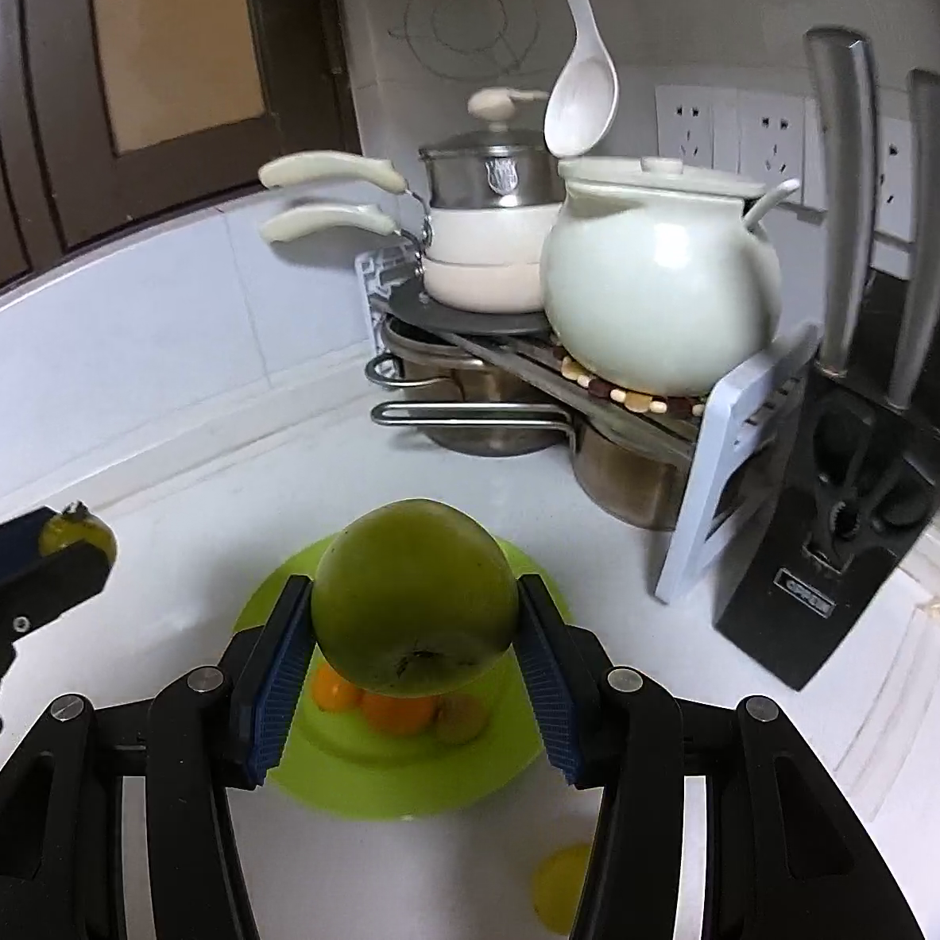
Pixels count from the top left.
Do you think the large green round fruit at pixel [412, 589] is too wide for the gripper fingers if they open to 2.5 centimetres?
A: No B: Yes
B

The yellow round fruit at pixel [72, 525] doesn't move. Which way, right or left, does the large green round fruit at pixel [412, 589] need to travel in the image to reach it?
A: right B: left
B

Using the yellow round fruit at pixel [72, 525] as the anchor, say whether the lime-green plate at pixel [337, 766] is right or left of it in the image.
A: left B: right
B

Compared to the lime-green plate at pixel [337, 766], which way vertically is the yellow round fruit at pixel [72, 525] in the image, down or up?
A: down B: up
B

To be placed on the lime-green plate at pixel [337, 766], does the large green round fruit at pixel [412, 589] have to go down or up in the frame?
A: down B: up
A

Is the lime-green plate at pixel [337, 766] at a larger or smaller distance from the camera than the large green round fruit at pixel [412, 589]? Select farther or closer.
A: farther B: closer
A

